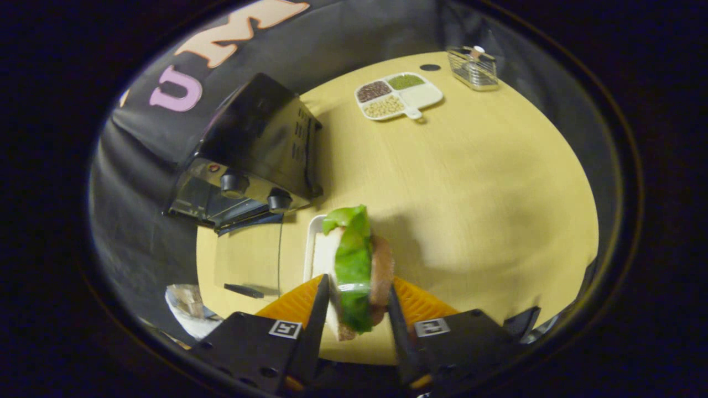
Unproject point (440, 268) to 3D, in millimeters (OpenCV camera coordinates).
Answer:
(99, 86, 192)

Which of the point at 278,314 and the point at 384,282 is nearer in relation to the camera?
the point at 278,314

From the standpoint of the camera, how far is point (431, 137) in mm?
243

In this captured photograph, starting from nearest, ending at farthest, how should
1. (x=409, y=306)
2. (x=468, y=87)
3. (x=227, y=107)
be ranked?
(x=409, y=306)
(x=227, y=107)
(x=468, y=87)

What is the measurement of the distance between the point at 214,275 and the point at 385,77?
0.81 m

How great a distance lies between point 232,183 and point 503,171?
339mm

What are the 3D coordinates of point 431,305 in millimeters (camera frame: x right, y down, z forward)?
(44, 68, 87)

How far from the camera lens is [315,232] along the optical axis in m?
0.24

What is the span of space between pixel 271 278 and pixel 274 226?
0.12 metres

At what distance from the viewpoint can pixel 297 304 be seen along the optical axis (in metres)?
0.09

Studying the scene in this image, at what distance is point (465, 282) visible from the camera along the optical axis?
17.3 centimetres

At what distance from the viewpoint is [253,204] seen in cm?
30.1

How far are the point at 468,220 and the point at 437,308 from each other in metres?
0.15

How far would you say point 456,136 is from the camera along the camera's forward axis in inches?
8.90

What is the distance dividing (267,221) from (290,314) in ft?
0.82

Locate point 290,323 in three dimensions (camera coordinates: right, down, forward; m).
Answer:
(-0.033, 0.064, 0.065)

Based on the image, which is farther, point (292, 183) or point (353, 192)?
point (353, 192)

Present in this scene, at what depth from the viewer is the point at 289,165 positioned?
24.1 centimetres

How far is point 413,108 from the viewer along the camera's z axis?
258mm

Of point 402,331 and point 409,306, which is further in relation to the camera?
point 409,306

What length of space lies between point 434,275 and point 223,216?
0.43 metres

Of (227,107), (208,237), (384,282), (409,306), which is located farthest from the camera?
(208,237)

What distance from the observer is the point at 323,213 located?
28.1 cm
